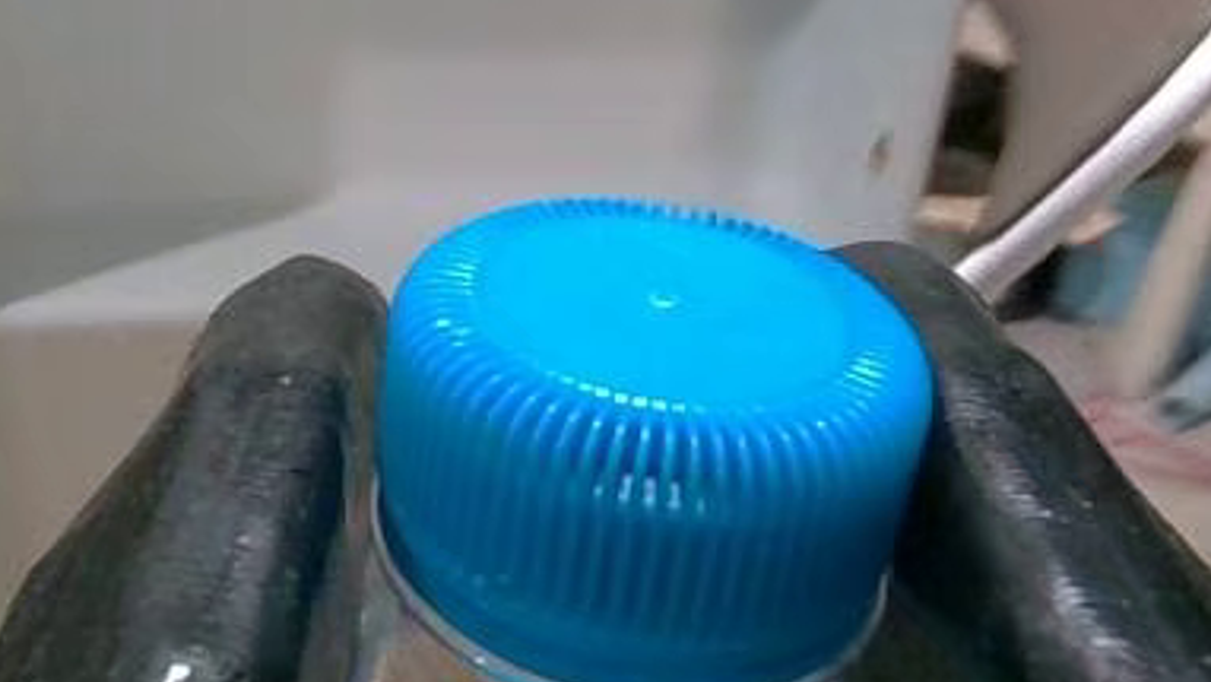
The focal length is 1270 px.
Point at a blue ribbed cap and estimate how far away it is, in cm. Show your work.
Position in the image: (654, 420)
Endpoints: (382, 406), (903, 498)
Size in pixels = √((903 − 382)² + (498 − 406)²) = 529 px
Real size ≈ 2.9 cm
Depth = focal length × real size ÷ size in pixels = 1270 × 2.9 ÷ 529 = 7.0 cm
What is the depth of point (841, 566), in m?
0.067
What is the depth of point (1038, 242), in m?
0.604
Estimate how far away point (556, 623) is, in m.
0.066
